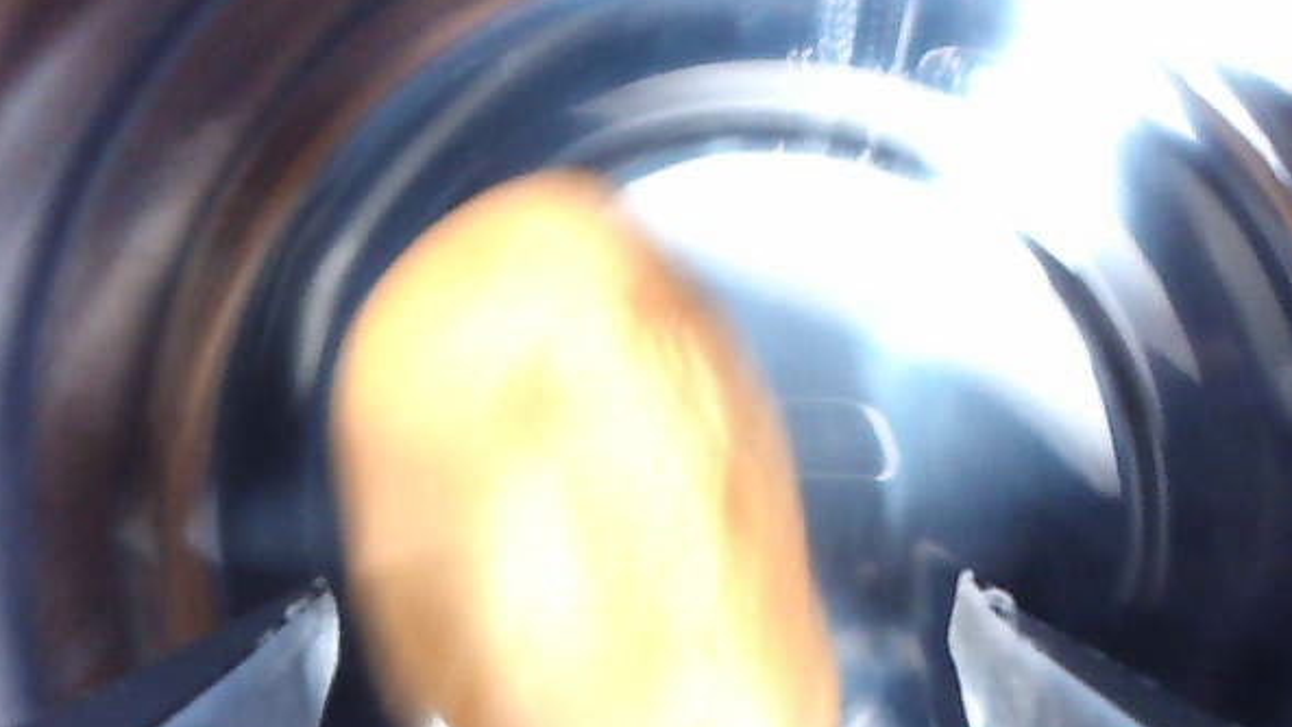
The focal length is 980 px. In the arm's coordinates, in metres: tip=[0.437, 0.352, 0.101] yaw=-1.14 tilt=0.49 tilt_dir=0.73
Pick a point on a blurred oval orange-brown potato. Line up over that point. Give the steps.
Blurred oval orange-brown potato: pixel (569, 532)
Going straight down, the gripper lands at: (663, 608)
Offset right in the picture: about -0.009 m
Offset up in the picture: about 0.011 m
Picture right, in the arm's axes = (cos(yaw), sin(yaw)) = (cos(-1.14), sin(-1.14)) = (0.418, -0.909)
Picture up, in the arm's axes = (-sin(yaw), cos(yaw)) = (0.909, 0.418)
Move = offset right * picture right + offset up * picture up = -0.009 * (0.418, -0.909) + 0.011 * (0.909, 0.418) = (0.006, 0.013) m
New position = tip + move = (0.437, 0.352) + (0.006, 0.013) = (0.443, 0.365) m
Length of the move = sqrt(0.006^2 + 0.013^2) = 0.014 m
Lined up before moving (within 0.02 m)? 0.014 < 0.02, so yes
